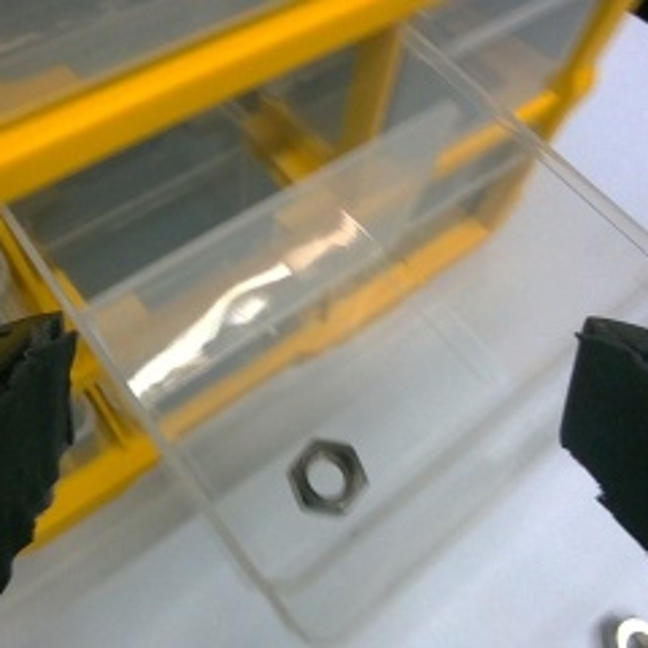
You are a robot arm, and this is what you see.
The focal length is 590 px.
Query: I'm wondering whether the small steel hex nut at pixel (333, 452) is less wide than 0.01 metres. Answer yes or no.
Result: no
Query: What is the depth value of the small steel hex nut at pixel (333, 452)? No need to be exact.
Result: 7 inches
